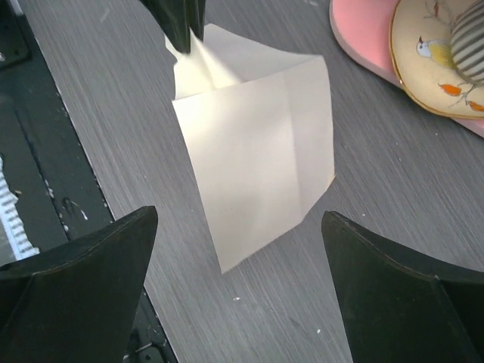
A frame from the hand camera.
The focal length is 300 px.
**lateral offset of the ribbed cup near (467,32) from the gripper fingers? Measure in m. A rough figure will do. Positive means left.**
-0.25

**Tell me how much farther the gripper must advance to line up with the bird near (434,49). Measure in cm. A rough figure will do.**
29

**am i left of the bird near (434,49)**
Yes.

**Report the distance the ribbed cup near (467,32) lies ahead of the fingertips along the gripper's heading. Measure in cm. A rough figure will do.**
26

